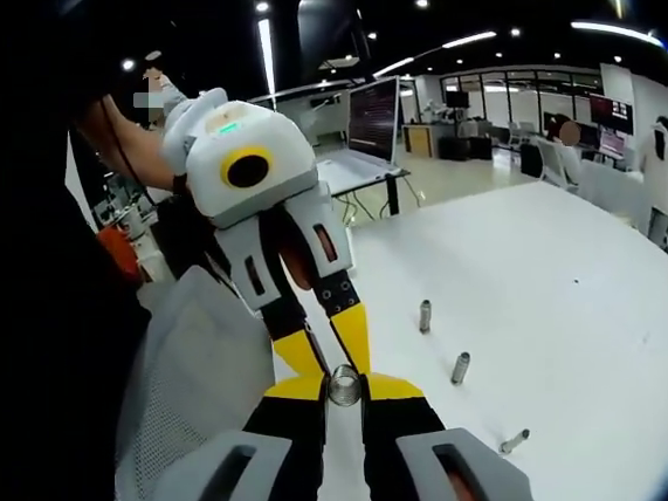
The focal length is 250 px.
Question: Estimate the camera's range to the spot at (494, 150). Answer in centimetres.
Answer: 416.3 cm

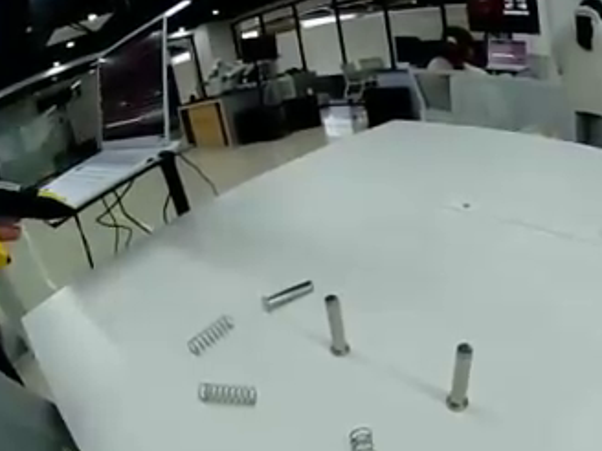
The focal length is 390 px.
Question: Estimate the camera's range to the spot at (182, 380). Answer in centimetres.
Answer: 32.8 cm

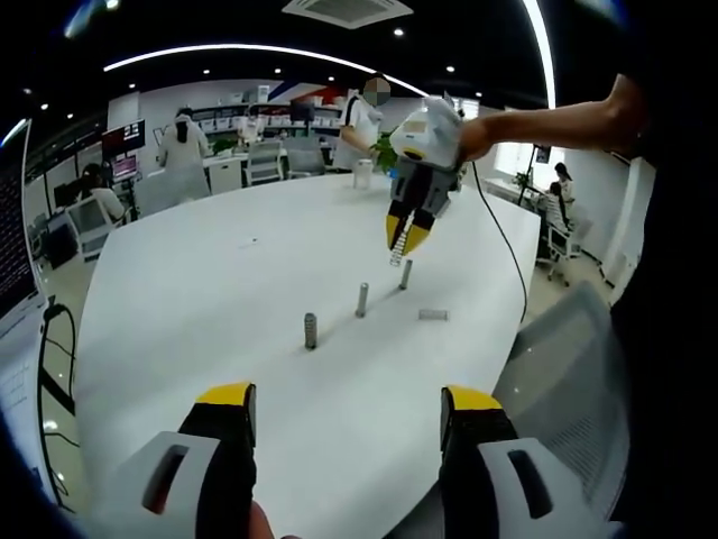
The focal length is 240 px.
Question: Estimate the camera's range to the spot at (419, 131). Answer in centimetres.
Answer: 20.5 cm

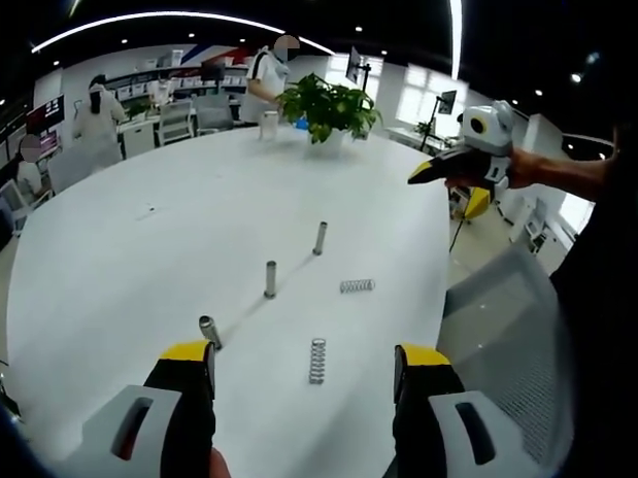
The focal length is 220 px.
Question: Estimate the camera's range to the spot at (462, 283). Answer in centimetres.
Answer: 31.7 cm

